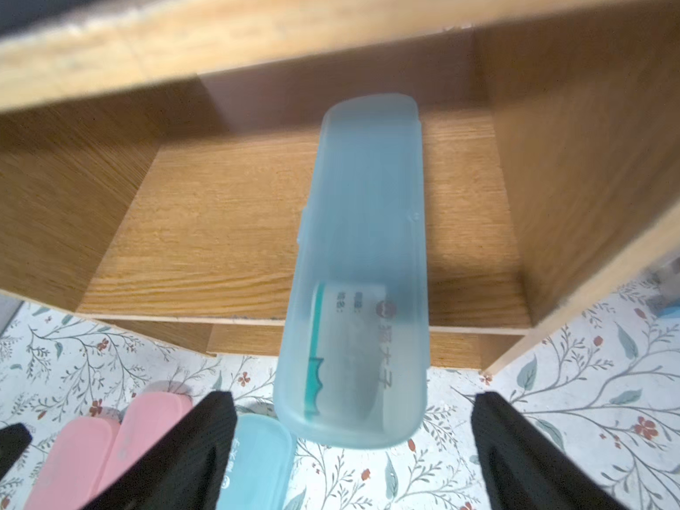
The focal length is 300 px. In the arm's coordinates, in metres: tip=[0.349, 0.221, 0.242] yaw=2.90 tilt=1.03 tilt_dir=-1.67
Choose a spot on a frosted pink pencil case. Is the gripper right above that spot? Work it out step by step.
Frosted pink pencil case: at (64, 490)
Where the gripper would land: (372, 419)
Error right in the picture ≈ -0.366 m
Error up in the picture ≈ -0.054 m
Picture right, in the arm's axes = (cos(yaw), sin(yaw)) = (cos(2.90), sin(2.90)) = (-0.971, 0.239)
Picture up, in the arm's axes = (-sin(yaw), cos(yaw)) = (-0.239, -0.971)
Move = error right · picture right + error up · picture up = -0.366 · (-0.971, 0.239) + (-0.054) · (-0.239, -0.971) = (0.368, -0.035) m
Goal = tip + move = (0.349, 0.221) + (0.368, -0.035) = (0.717, 0.186) m
Length of the move = √(0.368² + (-0.035)²) = 0.370 m
Lined up (within 0.02 m)? 0.370 ≥ 0.02, so no
